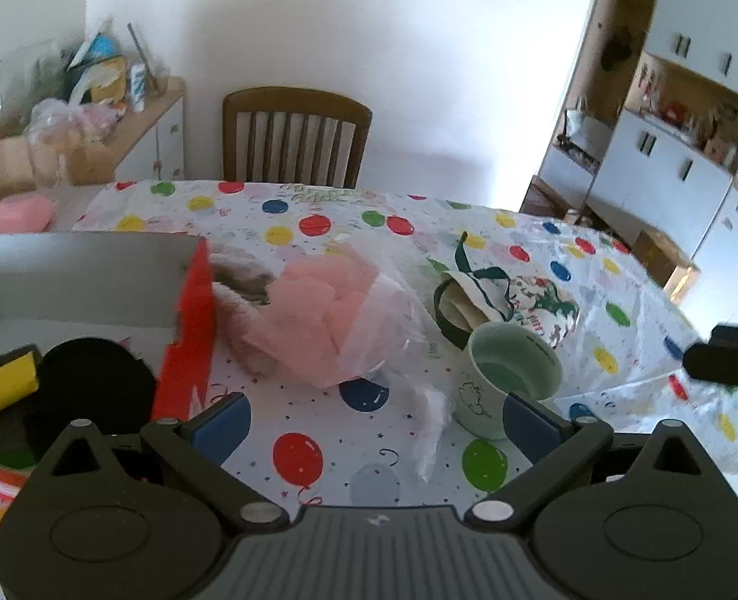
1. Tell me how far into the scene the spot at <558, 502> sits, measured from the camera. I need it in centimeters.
5.5 cm from the camera.
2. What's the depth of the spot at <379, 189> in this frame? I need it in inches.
Approximately 52.7 in.
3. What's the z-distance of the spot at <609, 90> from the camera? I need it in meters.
It's roughly 2.235 m from the lens.
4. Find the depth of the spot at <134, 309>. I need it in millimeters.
It's roughly 324 mm from the lens.
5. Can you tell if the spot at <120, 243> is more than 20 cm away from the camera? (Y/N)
Y
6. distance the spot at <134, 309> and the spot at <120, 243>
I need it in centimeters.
I'd say 7.1 cm.
